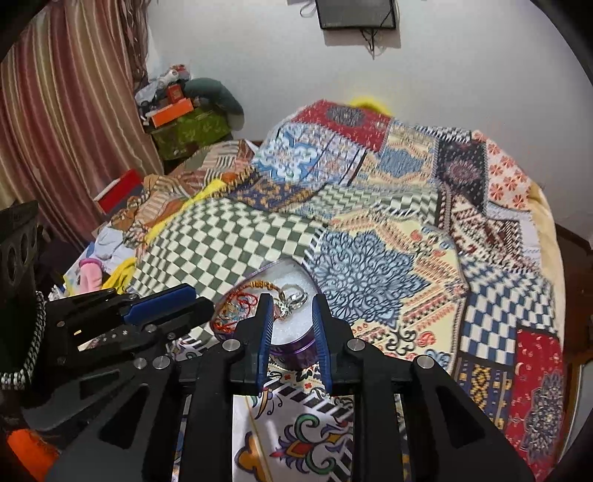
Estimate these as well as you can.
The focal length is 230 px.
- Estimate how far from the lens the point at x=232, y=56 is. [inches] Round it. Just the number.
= 44
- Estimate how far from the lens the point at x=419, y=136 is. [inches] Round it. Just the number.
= 19
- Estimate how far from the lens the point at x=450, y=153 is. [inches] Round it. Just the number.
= 18
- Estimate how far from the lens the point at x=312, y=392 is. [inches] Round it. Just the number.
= 5
